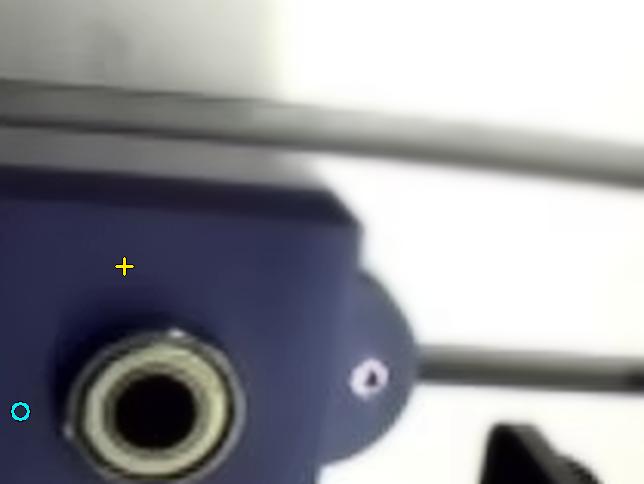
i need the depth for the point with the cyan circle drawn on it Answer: ~0.219 m
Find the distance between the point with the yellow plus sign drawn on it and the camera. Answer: ~0.216 m
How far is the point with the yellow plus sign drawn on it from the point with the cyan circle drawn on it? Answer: ~0.035 m
